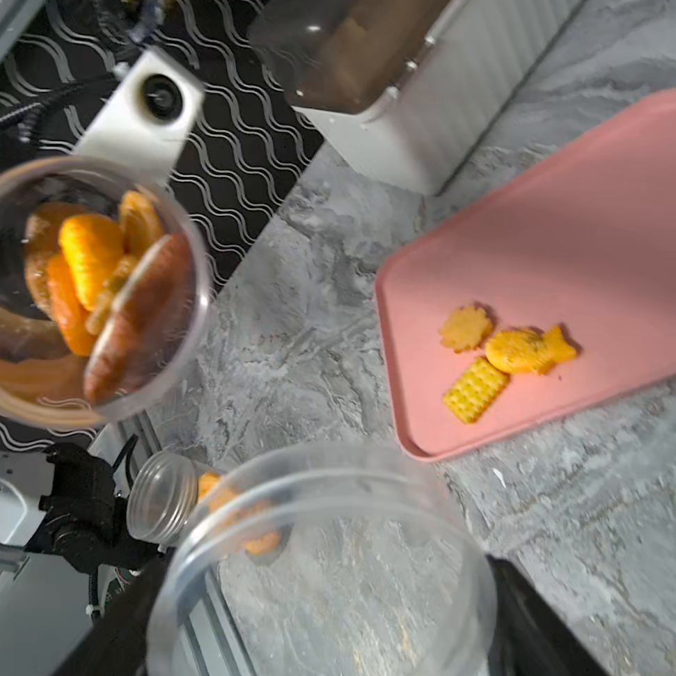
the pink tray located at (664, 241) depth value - 33.6 cm
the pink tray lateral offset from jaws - right by 23.8 cm
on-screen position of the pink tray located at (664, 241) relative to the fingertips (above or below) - above
